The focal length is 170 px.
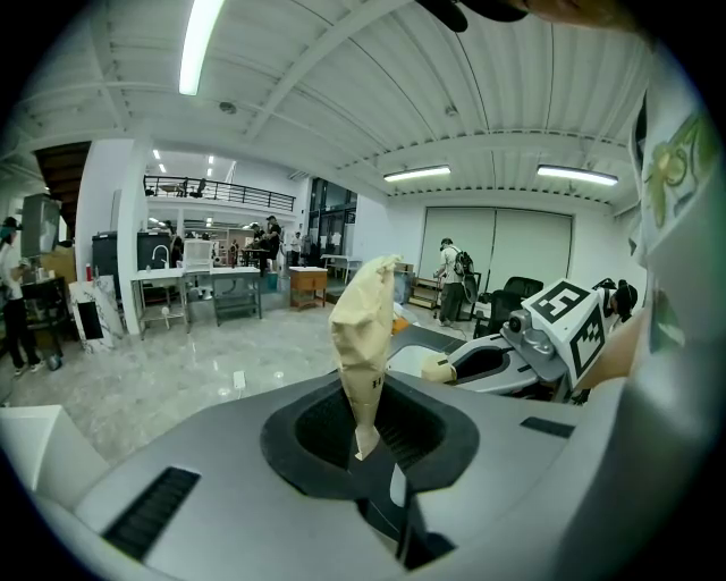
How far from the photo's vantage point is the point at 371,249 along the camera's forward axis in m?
5.433

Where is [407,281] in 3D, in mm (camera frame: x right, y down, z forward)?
(1149, -197, 4495)

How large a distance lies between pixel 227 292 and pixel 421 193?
498.4 cm

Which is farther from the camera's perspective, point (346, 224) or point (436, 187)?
point (346, 224)

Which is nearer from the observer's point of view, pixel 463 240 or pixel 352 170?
pixel 352 170

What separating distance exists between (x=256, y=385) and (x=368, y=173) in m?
4.165

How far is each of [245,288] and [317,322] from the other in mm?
1340

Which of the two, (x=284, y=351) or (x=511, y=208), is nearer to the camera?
(x=284, y=351)

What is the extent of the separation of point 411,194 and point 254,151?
396.1 centimetres

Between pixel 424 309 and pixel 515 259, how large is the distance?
2529mm

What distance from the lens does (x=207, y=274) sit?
197.1cm

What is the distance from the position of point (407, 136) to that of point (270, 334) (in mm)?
3494

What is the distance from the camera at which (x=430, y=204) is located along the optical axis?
4.216 metres

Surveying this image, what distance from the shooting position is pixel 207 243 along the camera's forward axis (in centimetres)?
205.3

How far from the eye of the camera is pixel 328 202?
5589 millimetres

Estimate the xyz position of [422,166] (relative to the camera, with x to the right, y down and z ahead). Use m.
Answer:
(1.134, -2.420, 2.860)

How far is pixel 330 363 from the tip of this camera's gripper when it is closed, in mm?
1838

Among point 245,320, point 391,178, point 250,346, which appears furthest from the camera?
point 391,178

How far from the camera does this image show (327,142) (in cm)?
232.1

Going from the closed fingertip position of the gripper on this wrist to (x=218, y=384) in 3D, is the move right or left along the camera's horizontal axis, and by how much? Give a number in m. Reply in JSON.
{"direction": "left", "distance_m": 1.302}

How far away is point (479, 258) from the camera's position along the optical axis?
12.376 feet

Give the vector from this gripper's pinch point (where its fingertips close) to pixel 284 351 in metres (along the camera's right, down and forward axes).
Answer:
(-0.946, 0.669, 1.727)

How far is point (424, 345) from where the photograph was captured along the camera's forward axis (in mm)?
743

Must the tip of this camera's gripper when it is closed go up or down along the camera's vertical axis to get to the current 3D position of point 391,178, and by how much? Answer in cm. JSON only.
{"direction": "up", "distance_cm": 213.1}

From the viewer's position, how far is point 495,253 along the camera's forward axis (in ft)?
11.554

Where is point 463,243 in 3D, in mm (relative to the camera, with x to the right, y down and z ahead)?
(2516, -1175, 3964)

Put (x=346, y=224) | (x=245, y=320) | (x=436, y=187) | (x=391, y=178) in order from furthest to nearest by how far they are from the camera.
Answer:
(x=346, y=224) > (x=436, y=187) > (x=391, y=178) > (x=245, y=320)
